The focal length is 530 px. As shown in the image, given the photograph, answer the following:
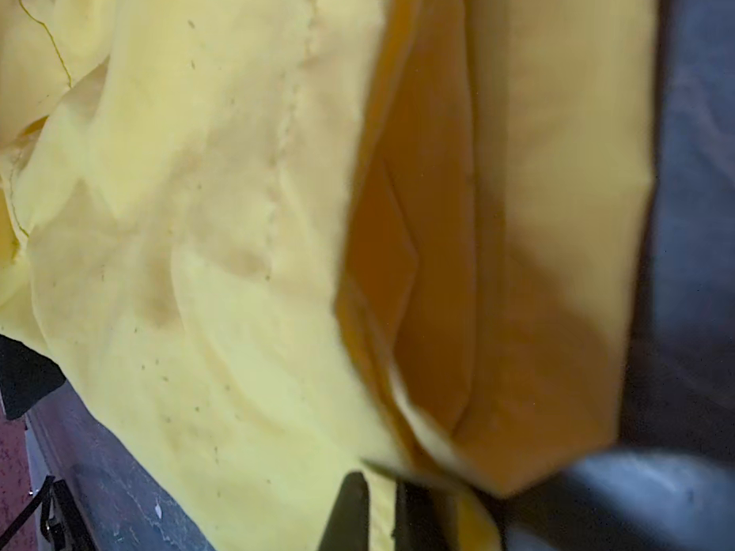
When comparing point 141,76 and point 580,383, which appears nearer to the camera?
point 580,383

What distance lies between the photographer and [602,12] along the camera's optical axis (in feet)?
0.206

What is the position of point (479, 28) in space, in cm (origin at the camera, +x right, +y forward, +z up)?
(1.6, 7.3, 3.3)

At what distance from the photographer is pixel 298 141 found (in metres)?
0.087

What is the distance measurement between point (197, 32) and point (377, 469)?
0.328 feet

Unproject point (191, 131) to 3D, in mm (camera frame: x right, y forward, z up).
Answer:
(-47, 139, 36)

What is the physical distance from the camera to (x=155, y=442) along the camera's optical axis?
0.588ft

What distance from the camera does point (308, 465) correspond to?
0.123 m

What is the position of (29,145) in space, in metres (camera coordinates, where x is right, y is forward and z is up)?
(-0.152, 0.237, 0.056)

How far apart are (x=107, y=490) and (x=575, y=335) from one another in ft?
1.213

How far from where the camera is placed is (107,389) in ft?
0.651

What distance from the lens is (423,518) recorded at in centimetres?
8.4

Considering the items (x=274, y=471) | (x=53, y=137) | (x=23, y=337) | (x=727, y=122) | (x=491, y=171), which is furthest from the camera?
(x=23, y=337)

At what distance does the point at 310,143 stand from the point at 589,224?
0.044 meters

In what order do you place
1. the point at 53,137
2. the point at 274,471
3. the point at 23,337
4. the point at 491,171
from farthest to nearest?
the point at 23,337, the point at 53,137, the point at 274,471, the point at 491,171

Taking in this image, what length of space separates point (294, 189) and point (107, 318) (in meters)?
0.121

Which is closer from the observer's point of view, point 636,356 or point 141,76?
point 636,356

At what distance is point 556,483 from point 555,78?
0.060 meters

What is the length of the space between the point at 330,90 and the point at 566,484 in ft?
0.226

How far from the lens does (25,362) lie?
377mm

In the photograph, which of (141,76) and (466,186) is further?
(141,76)

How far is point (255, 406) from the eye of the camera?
0.133 m

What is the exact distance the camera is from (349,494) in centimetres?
9.0
